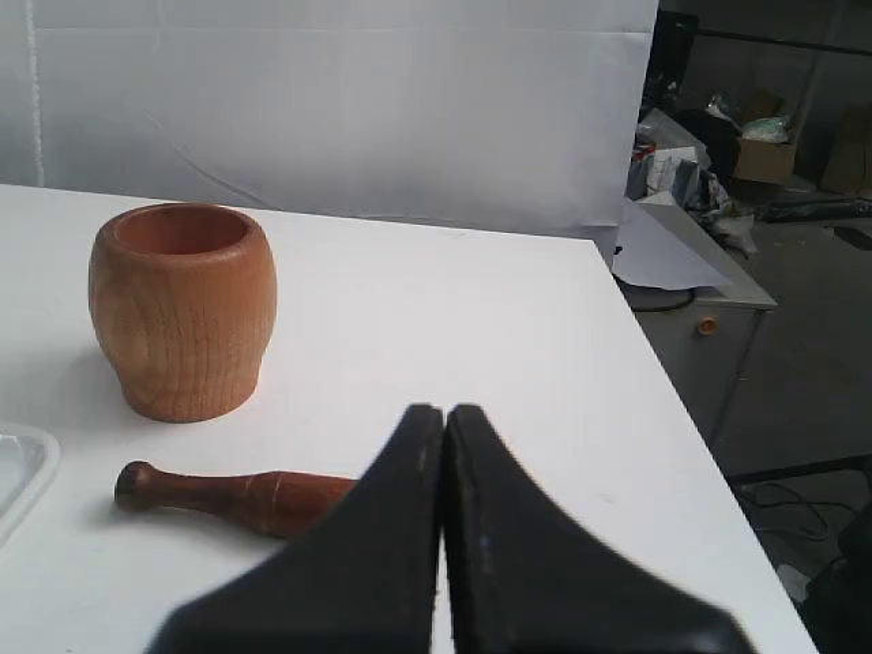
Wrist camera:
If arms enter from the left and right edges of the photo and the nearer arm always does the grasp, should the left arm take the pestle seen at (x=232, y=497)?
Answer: yes
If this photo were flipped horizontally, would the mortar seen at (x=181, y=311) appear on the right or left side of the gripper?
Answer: right
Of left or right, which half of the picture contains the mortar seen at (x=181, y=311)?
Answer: left
